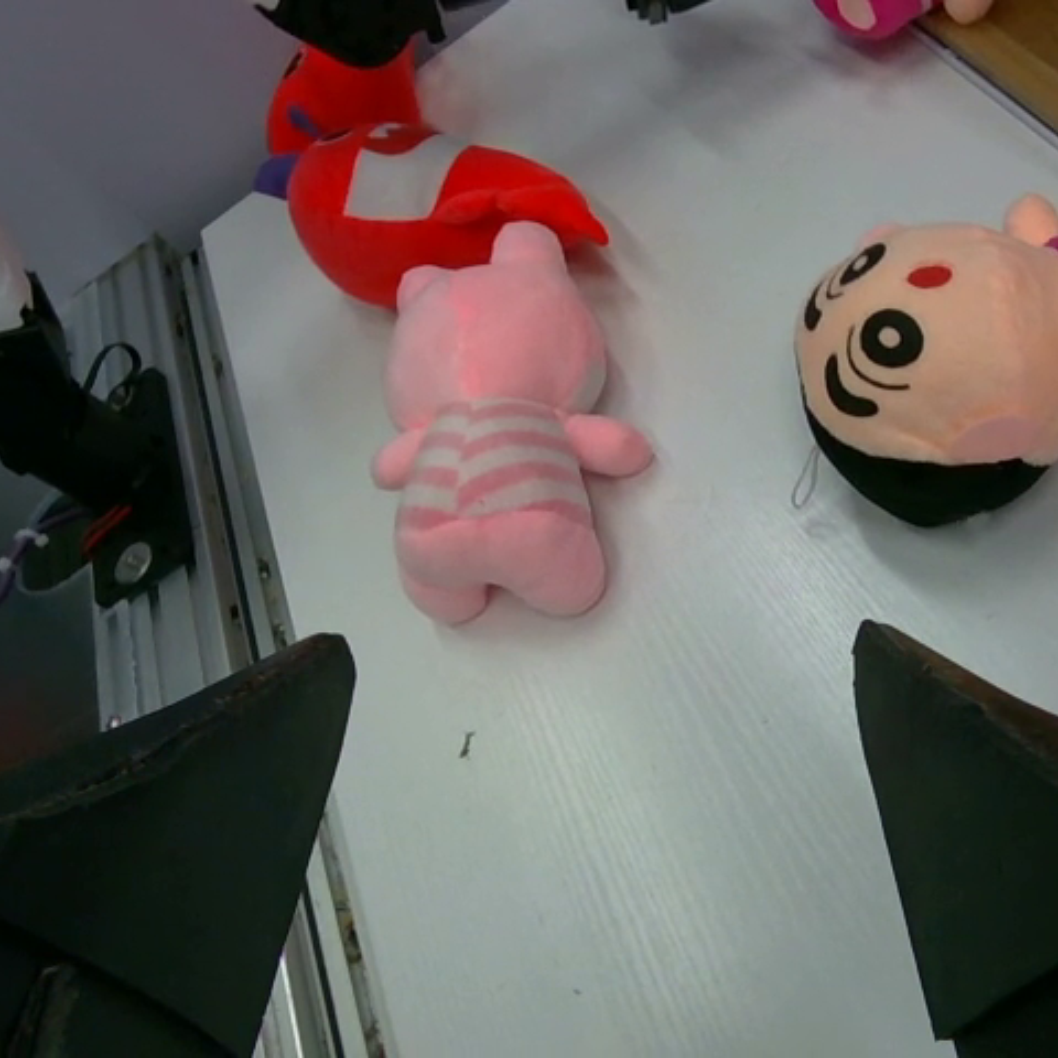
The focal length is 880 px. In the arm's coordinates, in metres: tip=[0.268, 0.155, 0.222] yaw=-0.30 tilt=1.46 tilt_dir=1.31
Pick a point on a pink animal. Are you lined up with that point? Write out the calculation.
Pink animal: pixel (497, 364)
Where the gripper would land if lowered straight down: (821, 881)
Gap right in the picture ~ -0.106 m
Gap up in the picture ~ 0.218 m
Picture right, in the arm's axes = (cos(yaw), sin(yaw)) = (cos(-0.30), sin(-0.30)) = (0.955, -0.296)
Picture up, in the arm's axes = (-sin(yaw), cos(yaw)) = (0.296, 0.955)
Move = gap right * picture right + gap up * picture up = -0.106 * (0.955, -0.296) + 0.218 * (0.296, 0.955) = (-0.037, 0.240) m
New position = tip + move = (0.268, 0.155) + (-0.037, 0.240) = (0.231, 0.395) m
Distance to move = sqrt((-0.037)**2 + 0.240**2) = 0.243 m
Lined up (within 0.02 m)? 0.243 >= 0.02, so no
